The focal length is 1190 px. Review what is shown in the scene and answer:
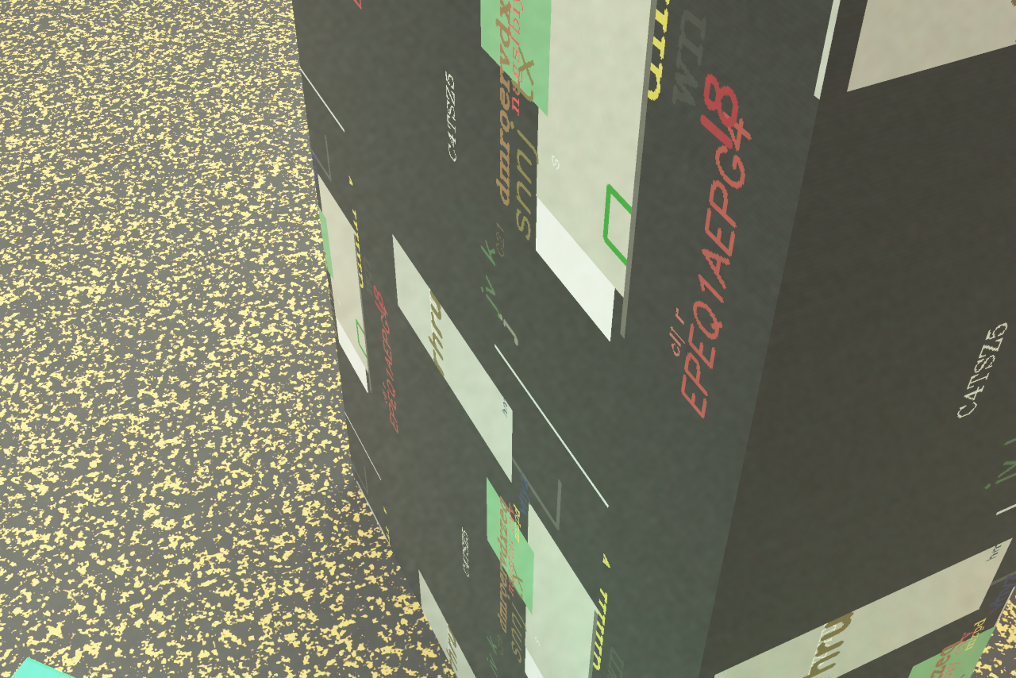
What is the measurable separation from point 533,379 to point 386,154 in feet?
0.19

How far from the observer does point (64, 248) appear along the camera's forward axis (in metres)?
0.40

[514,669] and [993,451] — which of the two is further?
[514,669]

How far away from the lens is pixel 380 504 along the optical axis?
1.003 ft

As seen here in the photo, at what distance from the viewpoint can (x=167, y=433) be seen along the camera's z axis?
342mm

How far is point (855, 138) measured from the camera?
9.7 cm

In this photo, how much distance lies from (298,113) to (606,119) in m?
0.36

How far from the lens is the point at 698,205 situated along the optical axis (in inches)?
4.49

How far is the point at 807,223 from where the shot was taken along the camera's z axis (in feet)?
0.33

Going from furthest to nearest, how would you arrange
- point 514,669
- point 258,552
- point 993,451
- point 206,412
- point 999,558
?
point 206,412 > point 258,552 > point 514,669 > point 999,558 > point 993,451

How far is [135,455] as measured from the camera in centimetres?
33.6

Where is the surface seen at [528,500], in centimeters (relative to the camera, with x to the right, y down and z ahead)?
(0.3, 2.6, 19.1)

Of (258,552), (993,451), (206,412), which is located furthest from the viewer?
(206,412)

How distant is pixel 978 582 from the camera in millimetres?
171

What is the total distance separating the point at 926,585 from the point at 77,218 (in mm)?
337

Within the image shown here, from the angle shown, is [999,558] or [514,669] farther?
[514,669]

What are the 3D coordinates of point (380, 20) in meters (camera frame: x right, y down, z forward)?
(-0.020, -0.050, 0.186)

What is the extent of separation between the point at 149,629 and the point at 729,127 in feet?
0.77

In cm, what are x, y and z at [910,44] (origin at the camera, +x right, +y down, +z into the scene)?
(3.2, -2.3, 9.3)

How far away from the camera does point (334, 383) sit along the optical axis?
1.172 feet

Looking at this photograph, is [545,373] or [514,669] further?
[514,669]

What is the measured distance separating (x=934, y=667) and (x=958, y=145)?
0.11 metres
